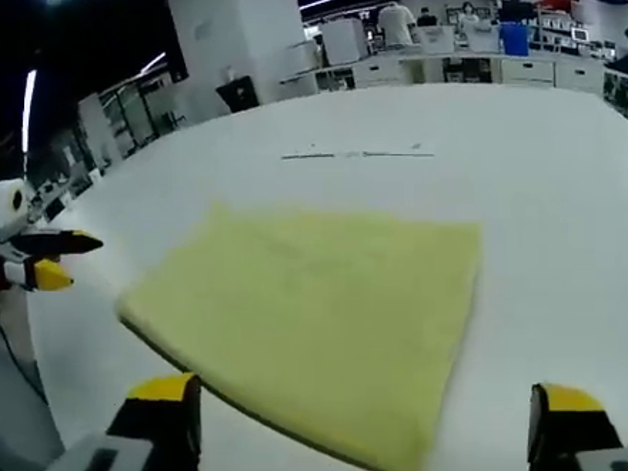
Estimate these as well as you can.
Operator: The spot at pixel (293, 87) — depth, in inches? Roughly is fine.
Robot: 97
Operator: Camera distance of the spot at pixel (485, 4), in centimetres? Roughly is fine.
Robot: 373
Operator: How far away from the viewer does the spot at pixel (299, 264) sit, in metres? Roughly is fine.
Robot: 0.28
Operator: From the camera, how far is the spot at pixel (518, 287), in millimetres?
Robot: 188
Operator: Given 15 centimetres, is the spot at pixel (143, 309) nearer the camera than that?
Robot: no
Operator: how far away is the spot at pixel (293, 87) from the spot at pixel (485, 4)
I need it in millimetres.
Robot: 4702
